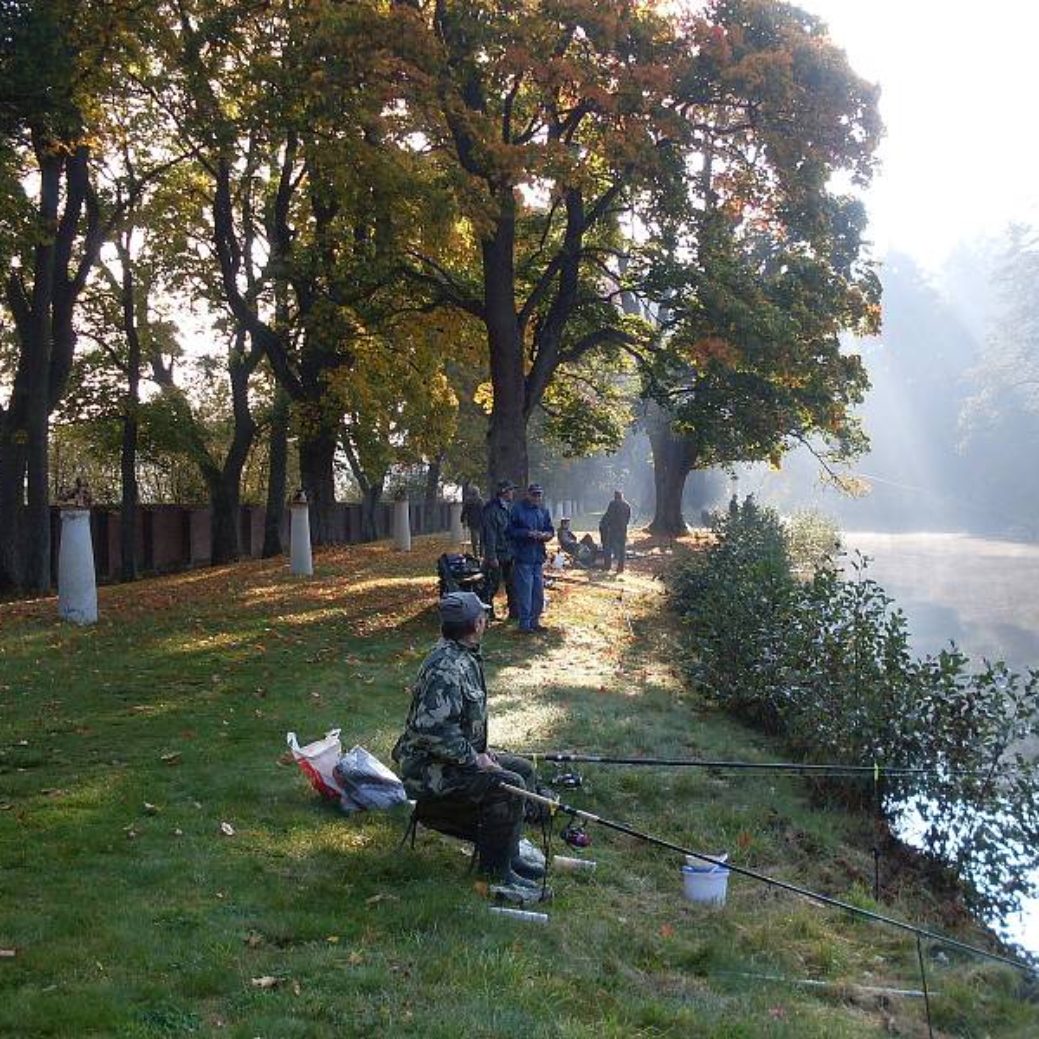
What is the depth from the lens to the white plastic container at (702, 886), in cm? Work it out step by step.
Edge pixels: (682, 886), (728, 886)
Actual size across the line of sight ≈ 27.4 cm
Size in pixels = 728 − 682 = 46 px
Focal length ≈ 1130 px
Depth = focal length × actual size ÷ size in pixels = 1130 × 27.4 ÷ 46 = 673.1 cm
